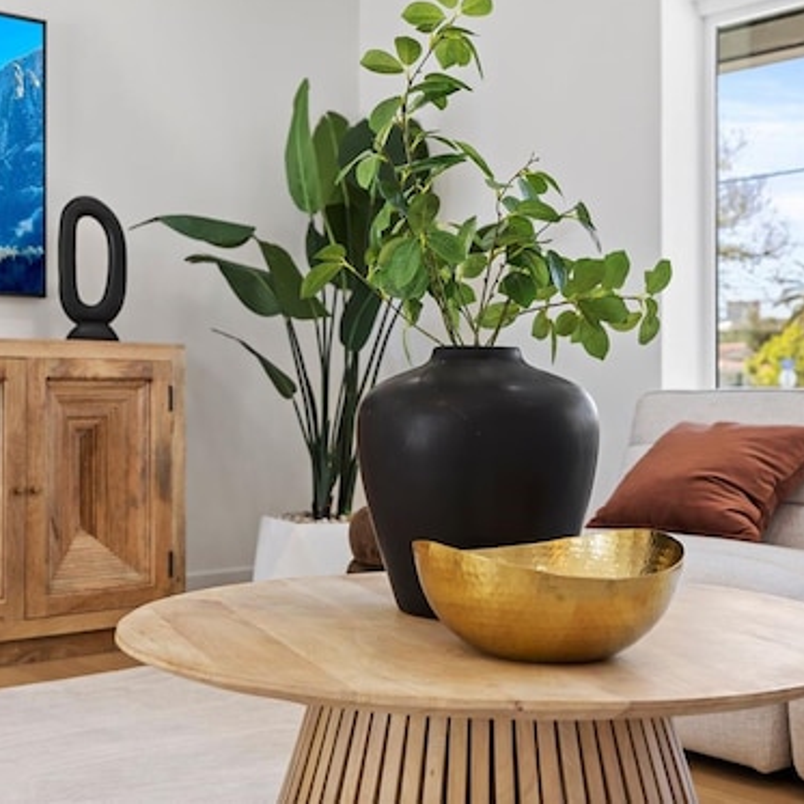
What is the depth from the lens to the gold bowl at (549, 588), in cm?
126.2
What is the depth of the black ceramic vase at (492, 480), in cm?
147.9
